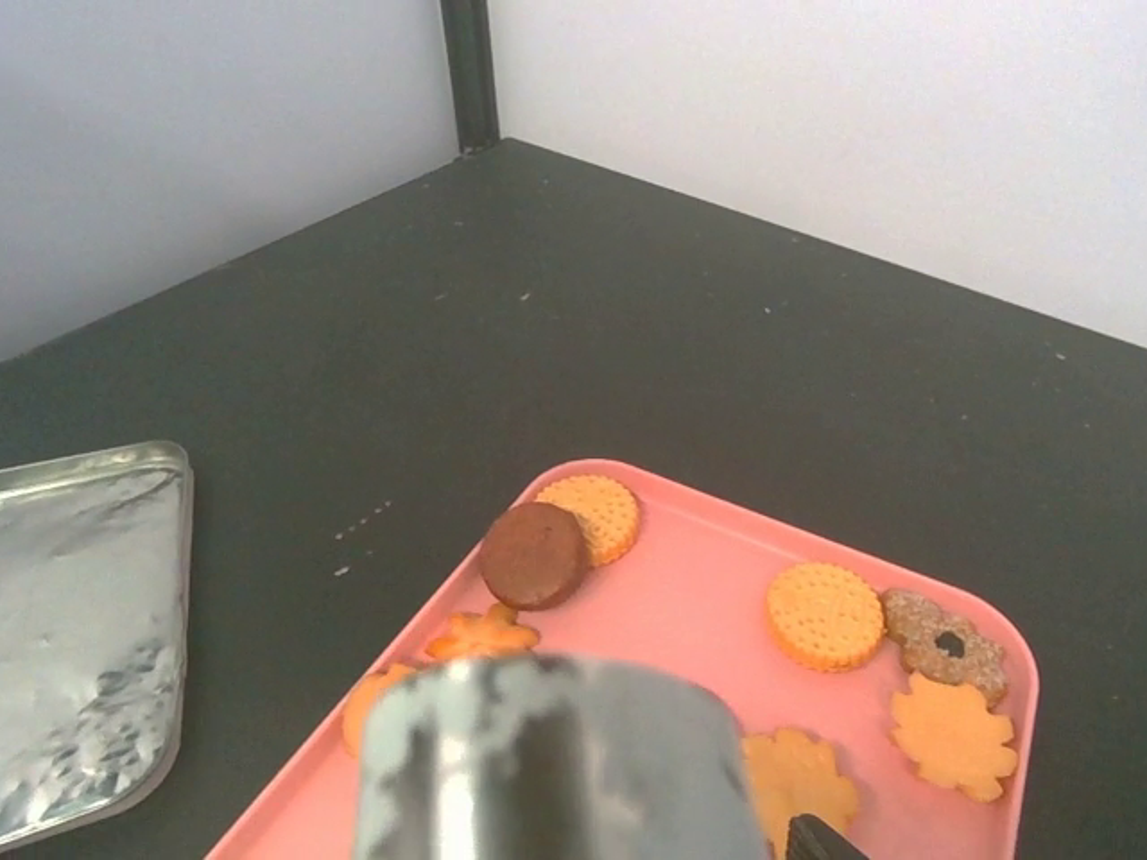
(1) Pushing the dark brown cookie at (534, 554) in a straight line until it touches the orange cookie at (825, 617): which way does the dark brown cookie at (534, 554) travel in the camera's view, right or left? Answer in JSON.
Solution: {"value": "right"}
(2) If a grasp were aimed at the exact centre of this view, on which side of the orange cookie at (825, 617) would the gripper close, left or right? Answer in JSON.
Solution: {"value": "left"}
